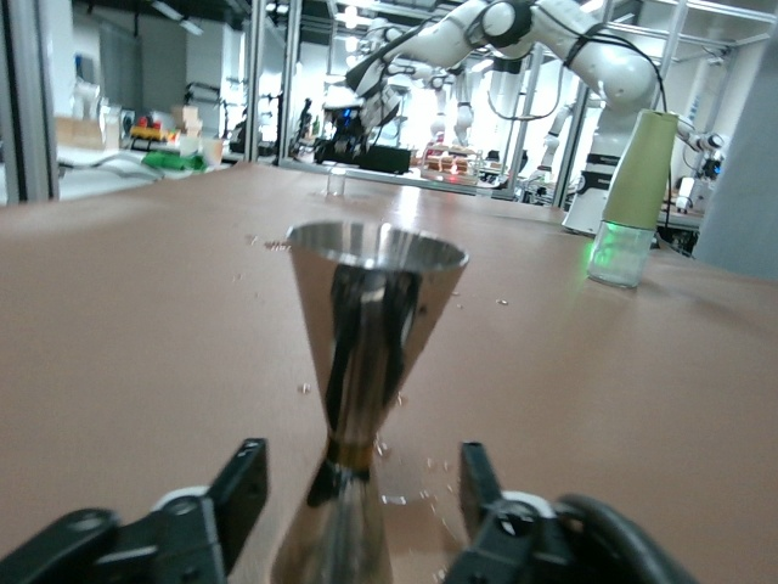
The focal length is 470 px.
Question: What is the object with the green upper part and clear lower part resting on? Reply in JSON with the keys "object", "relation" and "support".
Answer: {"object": "green and clear bottle-like object", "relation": "on", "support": "brown table"}

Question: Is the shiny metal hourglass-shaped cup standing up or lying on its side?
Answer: Standing upright

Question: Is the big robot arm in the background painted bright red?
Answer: No, it's mostly white.

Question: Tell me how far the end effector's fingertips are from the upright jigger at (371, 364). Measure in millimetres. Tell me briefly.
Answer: 63 mm.

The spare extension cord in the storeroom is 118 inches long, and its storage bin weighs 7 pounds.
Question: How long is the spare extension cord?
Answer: 118 inches

